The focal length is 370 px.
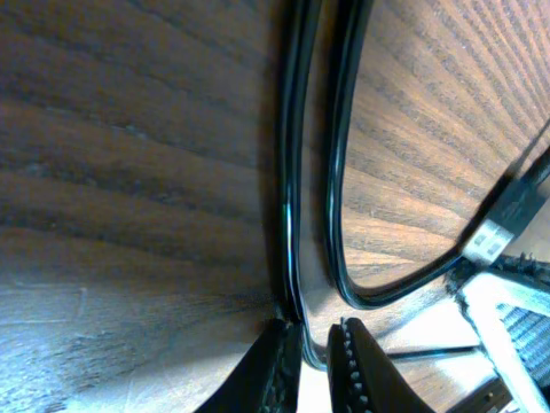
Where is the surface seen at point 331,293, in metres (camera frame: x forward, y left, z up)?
(0.102, -0.016, -0.024)

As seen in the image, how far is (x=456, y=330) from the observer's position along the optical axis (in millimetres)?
202

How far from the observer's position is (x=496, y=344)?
0.433 ft

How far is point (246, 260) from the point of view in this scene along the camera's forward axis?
7.6cm

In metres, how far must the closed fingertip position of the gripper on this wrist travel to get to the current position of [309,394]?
0.05

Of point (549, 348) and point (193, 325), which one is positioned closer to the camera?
point (193, 325)

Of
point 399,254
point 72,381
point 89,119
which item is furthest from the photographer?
point 399,254

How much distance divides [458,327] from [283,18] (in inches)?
8.00

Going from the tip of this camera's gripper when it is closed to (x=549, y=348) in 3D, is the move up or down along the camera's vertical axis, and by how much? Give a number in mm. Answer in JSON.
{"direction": "down", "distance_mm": 20}

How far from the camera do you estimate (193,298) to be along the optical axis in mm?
73

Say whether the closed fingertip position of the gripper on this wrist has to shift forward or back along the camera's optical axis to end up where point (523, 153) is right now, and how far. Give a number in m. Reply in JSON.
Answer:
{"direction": "forward", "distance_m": 0.032}

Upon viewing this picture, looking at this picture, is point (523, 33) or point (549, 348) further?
point (549, 348)

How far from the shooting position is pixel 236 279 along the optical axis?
77 mm

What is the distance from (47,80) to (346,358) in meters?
0.07

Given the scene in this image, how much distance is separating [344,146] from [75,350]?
0.194ft

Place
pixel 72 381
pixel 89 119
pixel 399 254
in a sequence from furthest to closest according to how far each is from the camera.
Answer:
pixel 399 254 → pixel 72 381 → pixel 89 119

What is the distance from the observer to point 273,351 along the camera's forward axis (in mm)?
76

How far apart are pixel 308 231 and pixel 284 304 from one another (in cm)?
2.2

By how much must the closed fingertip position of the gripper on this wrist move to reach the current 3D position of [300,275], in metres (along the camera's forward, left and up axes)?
(-0.006, 0.002, 0.017)

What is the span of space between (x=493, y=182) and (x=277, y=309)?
0.297 ft

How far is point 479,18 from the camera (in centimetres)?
7.6

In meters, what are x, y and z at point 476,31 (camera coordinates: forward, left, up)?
(0.077, -0.044, 0.038)

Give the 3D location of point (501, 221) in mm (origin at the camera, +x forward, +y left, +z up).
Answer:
(129, -84, -6)

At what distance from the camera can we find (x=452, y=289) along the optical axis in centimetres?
15.0

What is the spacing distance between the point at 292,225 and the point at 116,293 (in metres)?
0.03

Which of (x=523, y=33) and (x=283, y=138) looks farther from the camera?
(x=523, y=33)

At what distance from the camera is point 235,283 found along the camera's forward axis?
7.8cm
